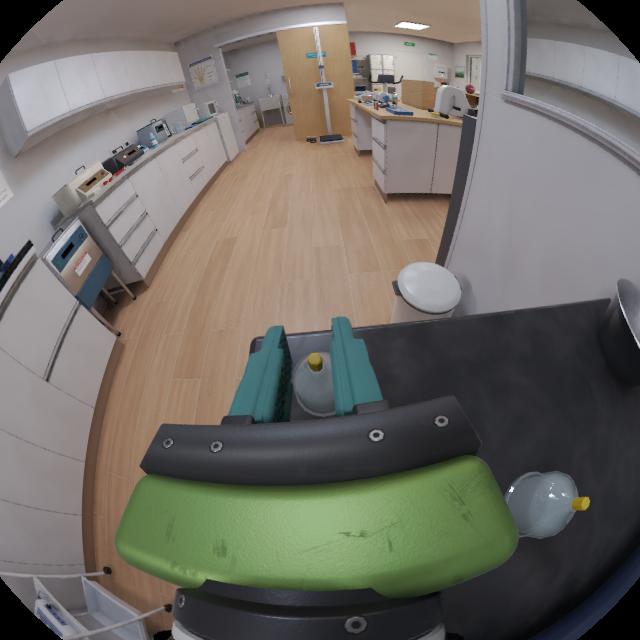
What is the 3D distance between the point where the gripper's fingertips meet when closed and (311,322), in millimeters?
1103

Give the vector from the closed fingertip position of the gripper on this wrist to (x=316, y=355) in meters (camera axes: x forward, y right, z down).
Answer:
(0.014, 0.003, 0.011)

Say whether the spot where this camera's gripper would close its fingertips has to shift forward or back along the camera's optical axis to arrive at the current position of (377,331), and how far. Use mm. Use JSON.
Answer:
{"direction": "forward", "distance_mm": 94}

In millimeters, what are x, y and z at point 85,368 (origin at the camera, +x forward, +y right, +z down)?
(949, -1349, 279)

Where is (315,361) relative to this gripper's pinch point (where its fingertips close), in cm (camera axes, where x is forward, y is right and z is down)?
(1.1, 0.3, 1.5)

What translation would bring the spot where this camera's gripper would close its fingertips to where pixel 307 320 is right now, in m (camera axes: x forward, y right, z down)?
(1.113, -0.058, -0.010)

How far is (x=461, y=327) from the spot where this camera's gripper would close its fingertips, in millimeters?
179

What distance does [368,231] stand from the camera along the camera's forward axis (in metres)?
1.650

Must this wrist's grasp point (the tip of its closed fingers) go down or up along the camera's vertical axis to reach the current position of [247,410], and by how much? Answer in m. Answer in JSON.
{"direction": "down", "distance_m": 0.020}

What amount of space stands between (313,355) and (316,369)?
0.035 ft

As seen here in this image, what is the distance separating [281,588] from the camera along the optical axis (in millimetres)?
25

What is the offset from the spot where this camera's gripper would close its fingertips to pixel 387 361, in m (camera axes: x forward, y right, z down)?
(0.074, 0.070, 0.026)

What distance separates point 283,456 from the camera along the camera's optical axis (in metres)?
0.054

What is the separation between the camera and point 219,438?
6.1cm

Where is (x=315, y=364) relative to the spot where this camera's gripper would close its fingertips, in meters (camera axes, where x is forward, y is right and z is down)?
(0.011, 0.003, 0.017)

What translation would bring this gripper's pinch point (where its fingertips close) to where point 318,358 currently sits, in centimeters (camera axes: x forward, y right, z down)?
(1.2, 0.5, 1.3)

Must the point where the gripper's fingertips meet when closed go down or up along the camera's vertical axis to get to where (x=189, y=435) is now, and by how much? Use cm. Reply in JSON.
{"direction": "down", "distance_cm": 2.2}

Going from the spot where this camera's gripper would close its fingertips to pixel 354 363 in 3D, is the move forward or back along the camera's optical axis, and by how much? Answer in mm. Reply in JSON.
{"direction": "back", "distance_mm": 52}
